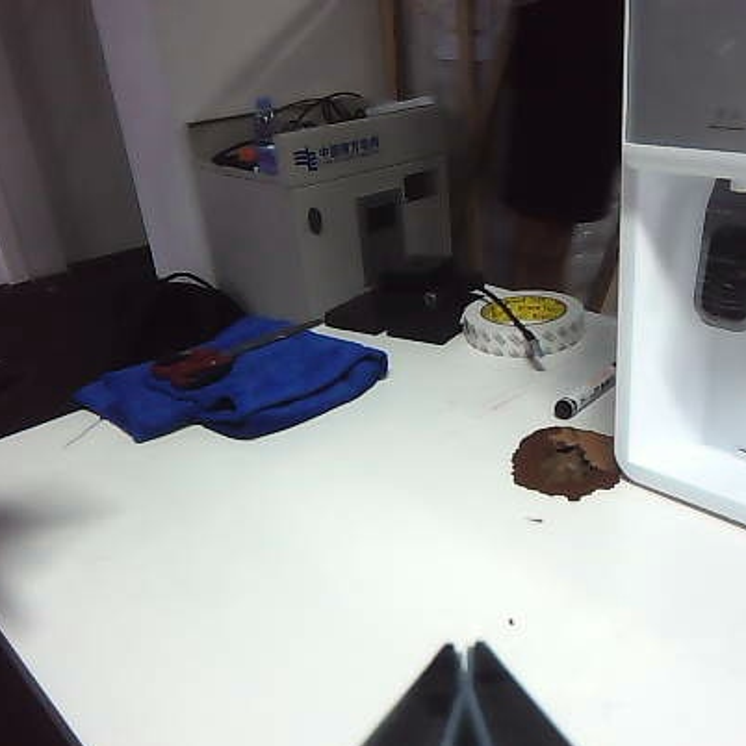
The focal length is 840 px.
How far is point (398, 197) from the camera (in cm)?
221.5
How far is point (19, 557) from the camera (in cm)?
56.3
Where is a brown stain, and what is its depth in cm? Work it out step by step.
Pixel: (568, 463)
Opposite edges: (513, 463), (615, 463)
Span in pixels = 615 − 513 = 102 px
Physical span ≈ 7.3 cm
Depth = focal length × physical span / span in pixels = 840 × 7.3 / 102 = 60.1 cm
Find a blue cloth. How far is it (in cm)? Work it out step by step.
Pixel: (295, 379)
Opposite edges: (107, 418), (386, 363)
Span in pixels = √((386 − 107)² + (418 − 363)²) = 284 px
Physical span ≈ 24.3 cm
Depth = focal length × physical span / span in pixels = 840 × 24.3 / 284 = 71.9 cm
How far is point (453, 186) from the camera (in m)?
2.652
